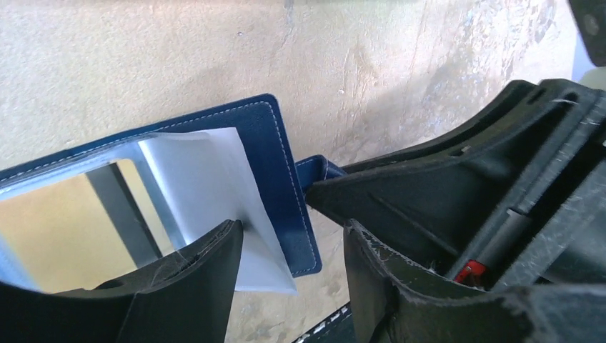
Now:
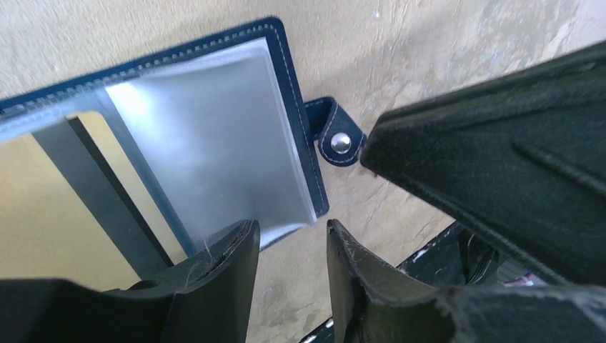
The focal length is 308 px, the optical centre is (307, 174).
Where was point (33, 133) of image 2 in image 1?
[86, 172]
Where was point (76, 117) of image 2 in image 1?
[115, 162]
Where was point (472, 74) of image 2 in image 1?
[419, 135]
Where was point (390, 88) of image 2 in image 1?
[352, 145]
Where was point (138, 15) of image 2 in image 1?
[169, 91]
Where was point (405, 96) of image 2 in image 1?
[365, 151]
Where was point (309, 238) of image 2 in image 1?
hidden
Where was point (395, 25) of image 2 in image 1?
[356, 99]
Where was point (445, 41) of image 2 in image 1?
[396, 110]
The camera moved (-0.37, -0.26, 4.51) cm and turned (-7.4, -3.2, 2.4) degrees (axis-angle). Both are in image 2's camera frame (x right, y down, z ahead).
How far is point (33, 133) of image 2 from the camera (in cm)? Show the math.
Same point in image 1: (86, 172)
Lens distortion: small
Without the rotation = (86, 172) rotated by (7.4, 3.2, -2.4) degrees = (109, 141)
Disparity in x = 109 - 33 = 76 px
Pixels from centre = 109 - 307 = -198 px
Depth = (focal length * move right - pixels from centre * move ahead) / disparity = (308 * (-0.37) - (-198) * 4.51) / 76 = (-113.96 - (-892.98)) / 76 = 779.02 / 76 = 10.3 cm
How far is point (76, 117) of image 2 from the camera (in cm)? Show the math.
Same point in image 1: (115, 162)
Lens distortion: small
Without the rotation = (115, 162) rotated by (7.4, 3.2, -2.4) degrees = (135, 130)
Disparity in x = 135 - 76 = 59 px
Pixels from centre = 135 - 307 = -172 px
Depth = (focal length * move right - pixels from centre * move ahead) / disparity = (308 * (-0.37) - (-172) * 4.51) / 59 = (-113.96 - (-775.72)) / 59 = 661.76 / 59 = 11.2 cm
